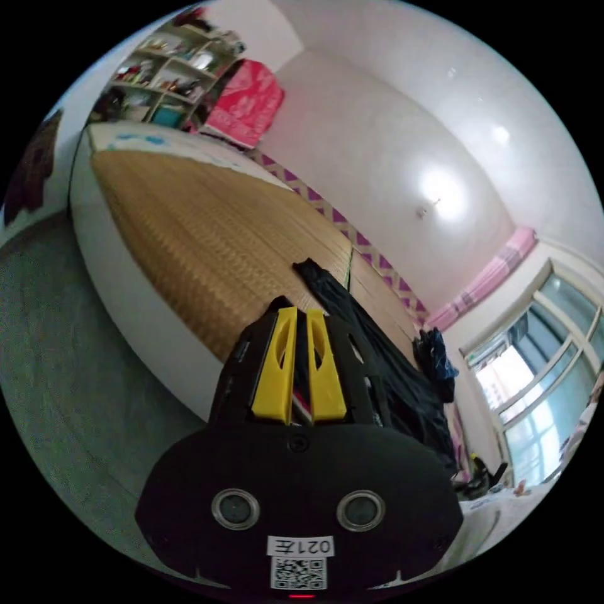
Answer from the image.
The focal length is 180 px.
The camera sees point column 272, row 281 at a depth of 35 cm.
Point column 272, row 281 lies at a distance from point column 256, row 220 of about 27 cm.
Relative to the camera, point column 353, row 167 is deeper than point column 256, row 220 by 108 cm.
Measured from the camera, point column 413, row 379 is 59 cm away.
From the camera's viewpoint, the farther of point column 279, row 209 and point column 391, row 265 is point column 391, row 265.
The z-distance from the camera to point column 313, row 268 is 48 cm.
